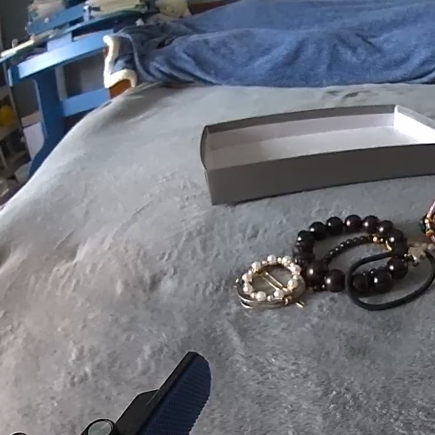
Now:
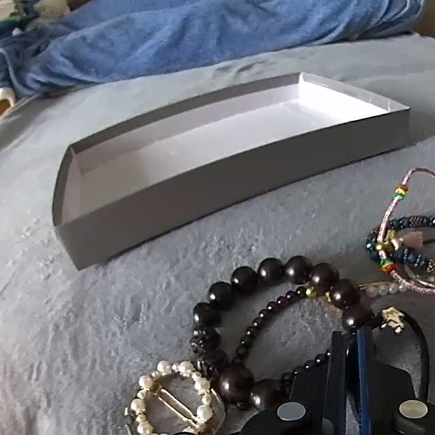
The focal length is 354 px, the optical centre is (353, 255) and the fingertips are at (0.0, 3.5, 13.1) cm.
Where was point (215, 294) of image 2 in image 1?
[314, 228]
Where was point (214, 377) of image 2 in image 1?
[303, 268]
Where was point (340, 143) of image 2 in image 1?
[416, 158]
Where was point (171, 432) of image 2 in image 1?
[266, 293]
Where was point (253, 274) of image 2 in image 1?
[341, 223]
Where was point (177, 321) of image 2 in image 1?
[284, 241]
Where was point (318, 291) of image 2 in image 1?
[381, 238]
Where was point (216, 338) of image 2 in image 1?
[310, 249]
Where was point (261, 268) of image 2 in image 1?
[347, 220]
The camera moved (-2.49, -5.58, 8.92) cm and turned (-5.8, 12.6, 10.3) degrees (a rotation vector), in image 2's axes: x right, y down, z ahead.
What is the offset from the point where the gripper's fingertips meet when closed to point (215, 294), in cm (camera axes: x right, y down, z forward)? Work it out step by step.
Match in image 1: (314, 228)
Lens distortion: small
Without the rotation = (314, 228) rotated by (5.8, -12.6, -10.3) degrees = (223, 204)
Disparity in y = 204 - 294 = -90 px
Pixels from centre = 204 - 255 = -51 px
Depth = (focal length * move down - pixels from centre * move ahead) / disparity = (354 * (-5.58) - (-51) * 8.92) / (-90) = (-1975.32 - (-454.92)) / (-90) = -1520.4 / (-90) = 16.9 cm
Right of the camera ~ -7.0 cm
Down from the camera ~ 2.0 cm
Offset = (right, down, depth) - fingertips = (-7.0, 2.0, 16.9) - (0.0, 3.5, 13.1) = (-7.0, -1.5, 3.8) cm
Between the fingers? no
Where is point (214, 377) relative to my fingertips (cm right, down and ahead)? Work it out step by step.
Match in image 1: (303, 268)
Lens distortion: too large to triangulate
Estimated depth ~ 13.3 cm
Right of the camera ~ -5.8 cm
Down from the camera ~ 5.1 cm
Offset = (right, down, depth) - fingertips = (-5.8, 5.1, 13.3) - (0.0, 3.5, 13.1) = (-5.8, 1.6, 0.2) cm
Between the fingers? no
